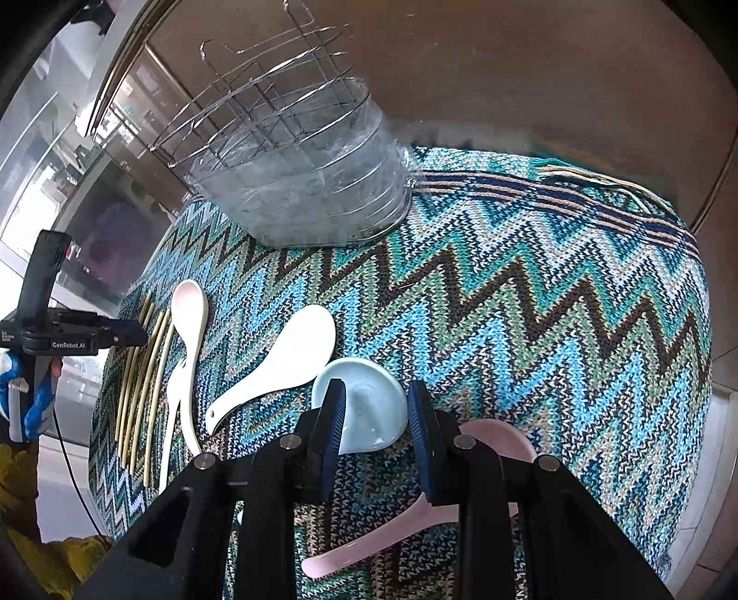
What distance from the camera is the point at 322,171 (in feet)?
0.437

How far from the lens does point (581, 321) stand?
4.99 inches

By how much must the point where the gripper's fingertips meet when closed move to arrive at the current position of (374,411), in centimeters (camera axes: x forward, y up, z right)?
(0.3, -1.0, -0.1)

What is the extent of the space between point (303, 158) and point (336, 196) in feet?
0.108

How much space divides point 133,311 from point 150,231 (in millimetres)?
834

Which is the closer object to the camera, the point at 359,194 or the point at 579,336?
the point at 579,336

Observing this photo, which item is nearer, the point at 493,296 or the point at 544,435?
the point at 544,435

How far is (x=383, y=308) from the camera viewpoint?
169mm

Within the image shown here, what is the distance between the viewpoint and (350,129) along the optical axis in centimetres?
11.7

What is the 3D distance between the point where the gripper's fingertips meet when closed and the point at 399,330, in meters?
0.043

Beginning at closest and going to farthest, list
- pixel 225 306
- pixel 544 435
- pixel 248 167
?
pixel 544 435
pixel 248 167
pixel 225 306

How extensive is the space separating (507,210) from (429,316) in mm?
94

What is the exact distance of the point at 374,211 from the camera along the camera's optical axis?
0.558ft

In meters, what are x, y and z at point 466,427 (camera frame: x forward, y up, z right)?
(0.112, -0.049, 0.039)

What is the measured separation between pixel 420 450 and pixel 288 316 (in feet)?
0.455

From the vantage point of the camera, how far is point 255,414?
0.553ft

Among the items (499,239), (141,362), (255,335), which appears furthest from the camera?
(141,362)

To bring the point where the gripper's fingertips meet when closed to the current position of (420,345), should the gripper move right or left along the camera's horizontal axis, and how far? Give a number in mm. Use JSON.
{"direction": "right", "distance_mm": 23}

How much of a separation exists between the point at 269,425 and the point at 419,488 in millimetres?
99

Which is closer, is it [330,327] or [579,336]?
[579,336]

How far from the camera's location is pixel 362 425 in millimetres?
133

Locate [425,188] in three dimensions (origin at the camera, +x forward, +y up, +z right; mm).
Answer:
(199, 95, 38)

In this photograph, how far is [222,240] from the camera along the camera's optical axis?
0.259m

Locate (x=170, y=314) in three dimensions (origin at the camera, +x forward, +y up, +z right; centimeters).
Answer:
(24.6, 0.0, -21.8)

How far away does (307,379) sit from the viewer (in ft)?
0.523

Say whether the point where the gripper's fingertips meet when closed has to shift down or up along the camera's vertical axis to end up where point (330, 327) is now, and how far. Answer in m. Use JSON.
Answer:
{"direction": "up", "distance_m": 0.029}
